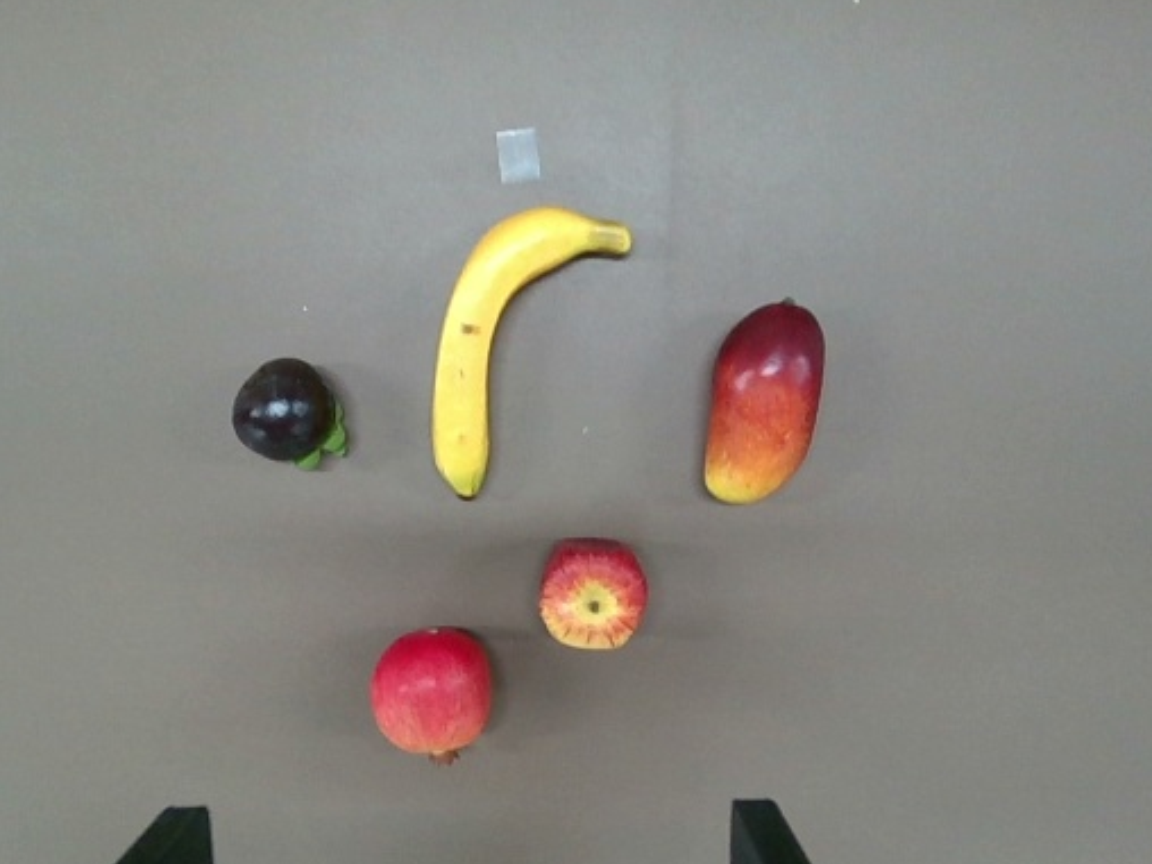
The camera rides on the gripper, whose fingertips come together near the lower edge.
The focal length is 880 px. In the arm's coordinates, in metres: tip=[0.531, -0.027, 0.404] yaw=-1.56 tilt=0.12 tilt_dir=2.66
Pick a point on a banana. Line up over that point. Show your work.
Banana: pixel (543, 236)
Going straight down, the gripper lands at: (553, 463)
Error right in the image ~ -0.002 m
Error up in the image ~ 0.139 m
Image right, in the arm's axes = (cos(yaw), sin(yaw)) = (cos(-1.56), sin(-1.56)) = (0.011, -1.000)
Image up, in the arm's axes = (-sin(yaw), cos(yaw)) = (1.000, 0.011)
Move = error right * image right + error up * image up = -0.002 * (0.011, -1.000) + 0.139 * (1.000, 0.011) = (0.139, 0.004) m
Target = tip + move = (0.531, -0.027) + (0.139, 0.004) = (0.670, -0.023) m
Length of the move = sqrt(0.139**2 + 0.004**2) = 0.139 m
Lined up already (within 0.02 m)? 0.139 >= 0.02, so no
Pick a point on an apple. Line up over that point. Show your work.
Apple: pixel (595, 583)
Going straight down, the gripper lands at: (553, 463)
Error right in the image ~ 0.026 m
Error up in the image ~ -0.062 m
Image right, in the arm's axes = (cos(yaw), sin(yaw)) = (cos(-1.56), sin(-1.56)) = (0.011, -1.000)
Image up, in the arm's axes = (-sin(yaw), cos(yaw)) = (1.000, 0.011)
Move = error right * image right + error up * image up = 0.026 * (0.011, -1.000) + (-0.062) * (1.000, 0.011) = (-0.062, -0.027) m
Target = tip + move = (0.531, -0.027) + (-0.062, -0.027) = (0.469, -0.054) m
Length of the move = sqrt((-0.062)**2 + (-0.027)**2) = 0.068 m
Lined up already (within 0.02 m)? 0.068 >= 0.02, so no
